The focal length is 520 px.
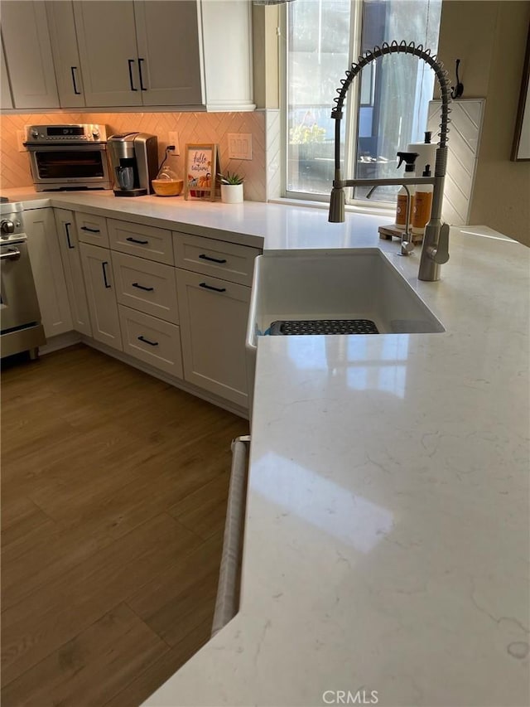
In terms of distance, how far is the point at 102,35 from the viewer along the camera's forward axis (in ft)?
9.31

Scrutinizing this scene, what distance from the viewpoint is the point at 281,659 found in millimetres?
438

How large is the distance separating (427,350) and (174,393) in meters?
2.00

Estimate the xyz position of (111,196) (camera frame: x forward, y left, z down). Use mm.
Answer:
(3180, 931, -953)

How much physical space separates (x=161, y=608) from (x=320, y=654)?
1.31m

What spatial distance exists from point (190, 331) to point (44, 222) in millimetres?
1247

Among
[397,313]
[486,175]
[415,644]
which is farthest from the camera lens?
[486,175]

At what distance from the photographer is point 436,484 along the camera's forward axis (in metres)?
0.64

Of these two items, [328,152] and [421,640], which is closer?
[421,640]

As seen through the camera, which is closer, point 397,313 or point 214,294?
point 397,313

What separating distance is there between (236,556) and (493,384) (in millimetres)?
527

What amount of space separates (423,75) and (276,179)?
0.94 metres

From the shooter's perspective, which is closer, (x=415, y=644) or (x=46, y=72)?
(x=415, y=644)

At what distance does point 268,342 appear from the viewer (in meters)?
1.07

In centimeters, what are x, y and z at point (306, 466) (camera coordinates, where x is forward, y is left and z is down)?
(67, -5, 14)

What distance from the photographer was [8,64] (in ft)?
9.89

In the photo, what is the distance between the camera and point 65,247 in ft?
10.3

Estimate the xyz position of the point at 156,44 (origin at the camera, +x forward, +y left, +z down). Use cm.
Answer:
(262, 54, -154)

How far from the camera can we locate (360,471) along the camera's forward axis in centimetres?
66

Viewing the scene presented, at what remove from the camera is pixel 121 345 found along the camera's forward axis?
3.06m

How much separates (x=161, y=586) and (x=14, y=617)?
44cm

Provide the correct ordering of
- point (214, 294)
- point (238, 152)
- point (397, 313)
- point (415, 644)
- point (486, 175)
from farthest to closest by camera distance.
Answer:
1. point (238, 152)
2. point (214, 294)
3. point (486, 175)
4. point (397, 313)
5. point (415, 644)

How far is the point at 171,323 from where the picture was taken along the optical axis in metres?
2.68
